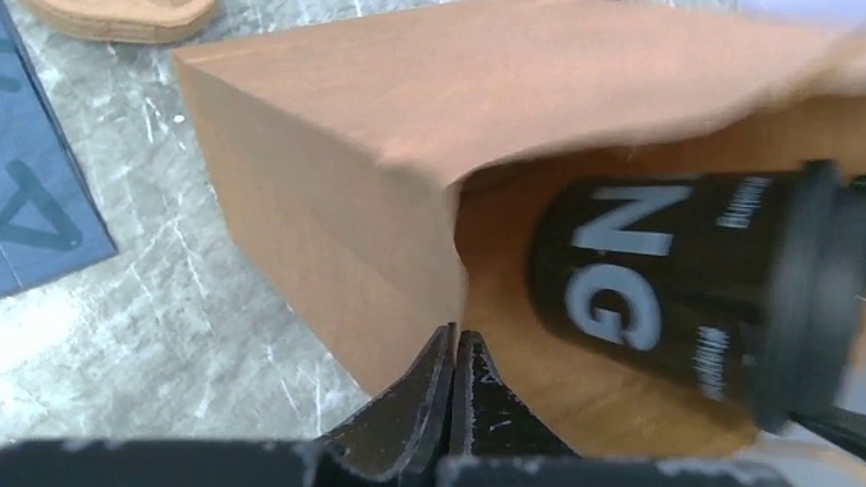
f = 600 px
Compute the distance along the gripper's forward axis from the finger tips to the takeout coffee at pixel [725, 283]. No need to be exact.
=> around 2 cm
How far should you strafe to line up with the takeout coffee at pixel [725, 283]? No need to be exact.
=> right by 7 cm
